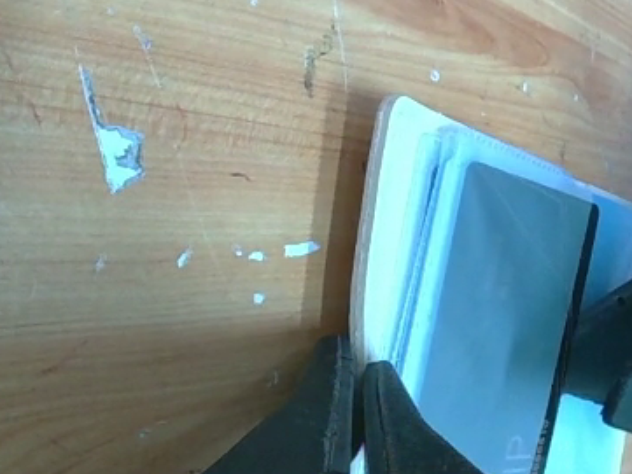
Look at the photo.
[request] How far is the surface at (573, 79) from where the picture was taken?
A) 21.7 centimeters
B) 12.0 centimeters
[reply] A) 21.7 centimeters
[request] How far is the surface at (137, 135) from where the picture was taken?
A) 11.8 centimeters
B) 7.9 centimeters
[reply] A) 11.8 centimeters
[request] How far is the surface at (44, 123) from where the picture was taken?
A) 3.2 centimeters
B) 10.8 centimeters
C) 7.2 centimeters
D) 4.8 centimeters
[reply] B) 10.8 centimeters
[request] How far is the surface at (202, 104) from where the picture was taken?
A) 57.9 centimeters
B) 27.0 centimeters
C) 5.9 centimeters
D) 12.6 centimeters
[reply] D) 12.6 centimeters
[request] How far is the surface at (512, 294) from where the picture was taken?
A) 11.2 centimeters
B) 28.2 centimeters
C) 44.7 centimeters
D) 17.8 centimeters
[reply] D) 17.8 centimeters
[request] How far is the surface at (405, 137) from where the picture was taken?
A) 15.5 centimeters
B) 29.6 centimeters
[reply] A) 15.5 centimeters
